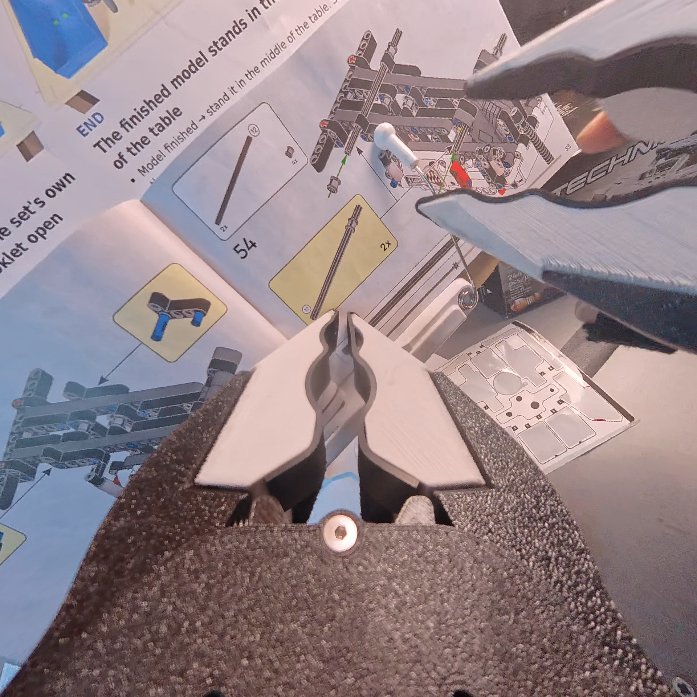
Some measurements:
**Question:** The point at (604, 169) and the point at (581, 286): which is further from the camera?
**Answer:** point at (604, 169)

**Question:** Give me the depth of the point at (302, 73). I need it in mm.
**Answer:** 124

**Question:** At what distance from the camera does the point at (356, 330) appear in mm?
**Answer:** 122

